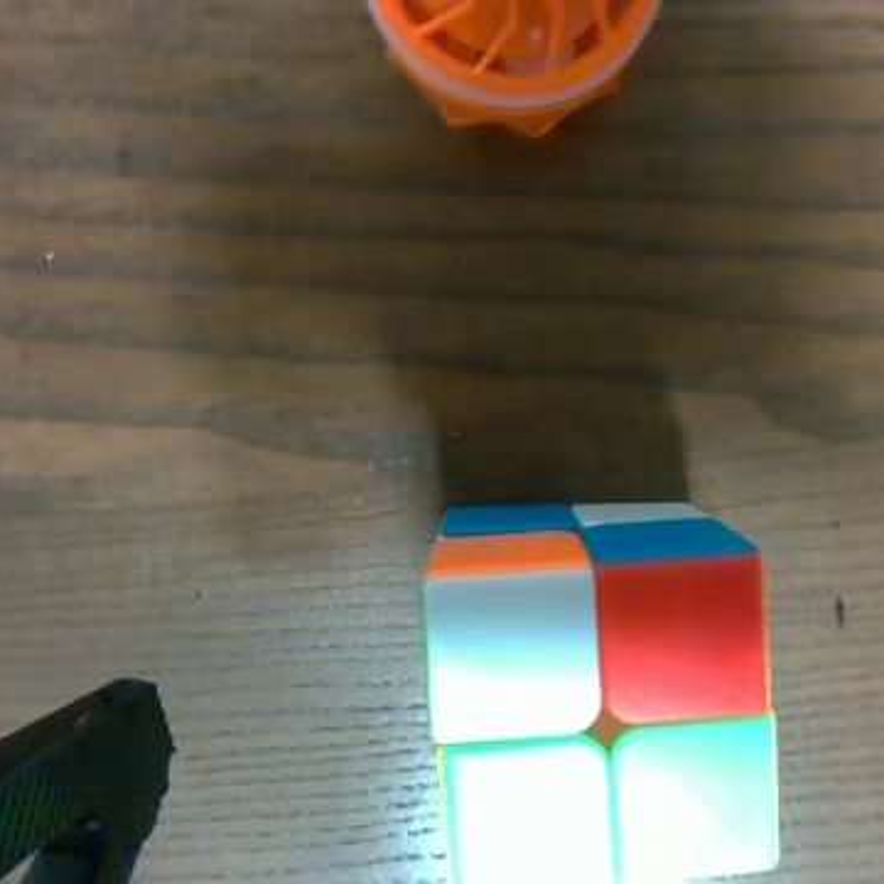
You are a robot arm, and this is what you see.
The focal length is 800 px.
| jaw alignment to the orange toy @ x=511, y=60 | 3 mm to the left and 71 mm up |
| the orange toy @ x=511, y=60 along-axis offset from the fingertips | 79 mm |
